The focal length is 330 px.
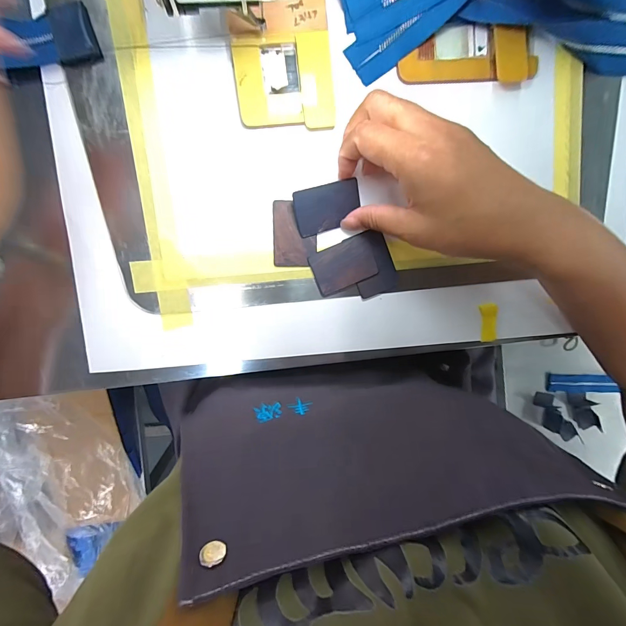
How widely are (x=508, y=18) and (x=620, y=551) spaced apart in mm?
354

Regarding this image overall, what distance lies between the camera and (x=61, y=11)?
225 mm

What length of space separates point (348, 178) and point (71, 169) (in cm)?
20.5

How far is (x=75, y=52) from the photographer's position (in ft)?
0.748

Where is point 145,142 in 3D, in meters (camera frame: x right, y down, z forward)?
(-0.124, -0.126, 0.244)

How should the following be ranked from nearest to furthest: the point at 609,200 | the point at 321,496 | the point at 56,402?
the point at 321,496 → the point at 609,200 → the point at 56,402

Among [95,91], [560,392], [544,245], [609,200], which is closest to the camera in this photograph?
[544,245]

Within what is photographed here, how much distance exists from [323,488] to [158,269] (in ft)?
0.645

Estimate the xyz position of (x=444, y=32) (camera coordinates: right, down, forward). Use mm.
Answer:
(103, -219, 257)

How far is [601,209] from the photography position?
0.947 feet

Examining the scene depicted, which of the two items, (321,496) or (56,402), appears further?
(56,402)

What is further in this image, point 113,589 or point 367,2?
point 367,2

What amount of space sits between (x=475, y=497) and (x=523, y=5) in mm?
341

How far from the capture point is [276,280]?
273 millimetres

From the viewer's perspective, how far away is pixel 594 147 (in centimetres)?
28.0

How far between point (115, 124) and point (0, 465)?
413 millimetres

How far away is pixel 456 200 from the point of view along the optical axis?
0.197 m

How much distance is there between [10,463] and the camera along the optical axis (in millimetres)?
384

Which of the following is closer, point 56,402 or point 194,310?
point 194,310

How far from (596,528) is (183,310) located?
0.294 m

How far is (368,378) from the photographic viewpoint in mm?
277

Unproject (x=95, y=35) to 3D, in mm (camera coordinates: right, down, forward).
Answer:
(-152, -194, 230)

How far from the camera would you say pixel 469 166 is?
0.194m
